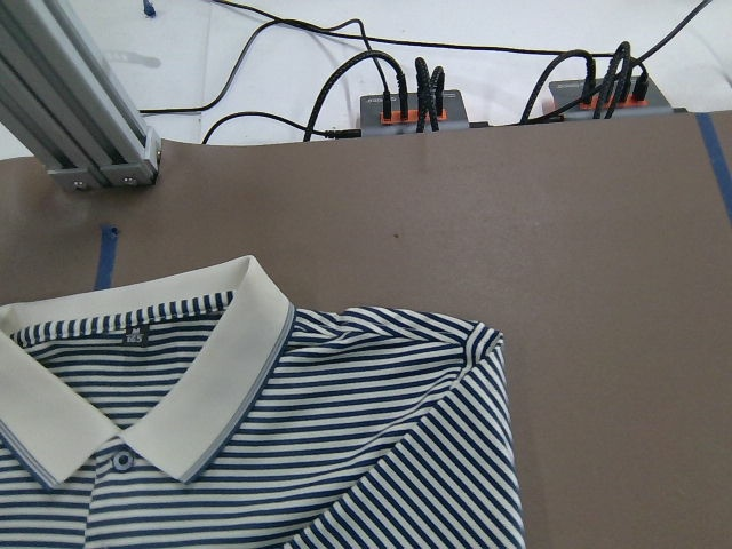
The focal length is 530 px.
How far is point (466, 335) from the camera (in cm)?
30.2
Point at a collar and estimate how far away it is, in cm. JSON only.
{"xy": [52, 429], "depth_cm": 29.2}
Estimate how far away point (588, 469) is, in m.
0.282
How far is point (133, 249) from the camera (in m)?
0.344
